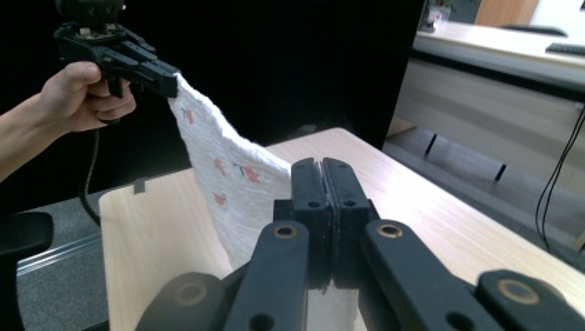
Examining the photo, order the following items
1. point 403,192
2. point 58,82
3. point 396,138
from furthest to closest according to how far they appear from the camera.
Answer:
point 396,138
point 403,192
point 58,82

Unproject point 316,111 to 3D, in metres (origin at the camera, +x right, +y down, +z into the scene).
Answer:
(0.119, -0.259, 1.408)

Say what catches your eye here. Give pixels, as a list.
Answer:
- cloth (221,171)

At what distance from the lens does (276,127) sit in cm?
137.2

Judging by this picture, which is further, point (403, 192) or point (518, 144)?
point (518, 144)

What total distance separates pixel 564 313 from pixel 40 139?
18.42 inches

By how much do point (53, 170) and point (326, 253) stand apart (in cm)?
155.6

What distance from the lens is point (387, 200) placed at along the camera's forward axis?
0.573 metres

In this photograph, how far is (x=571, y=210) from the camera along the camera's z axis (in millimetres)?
1474

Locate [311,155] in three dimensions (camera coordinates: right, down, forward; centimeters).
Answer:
(4.7, -2.6, 71.1)

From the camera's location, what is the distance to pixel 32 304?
109.6 centimetres

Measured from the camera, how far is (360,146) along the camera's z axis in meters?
0.746

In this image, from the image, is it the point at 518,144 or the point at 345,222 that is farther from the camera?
the point at 518,144

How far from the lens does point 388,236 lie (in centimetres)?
6.9

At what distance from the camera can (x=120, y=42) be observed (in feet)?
1.016

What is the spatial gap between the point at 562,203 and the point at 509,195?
0.222m

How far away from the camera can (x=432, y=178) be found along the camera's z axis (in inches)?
68.77

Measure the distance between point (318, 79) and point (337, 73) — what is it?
0.093m
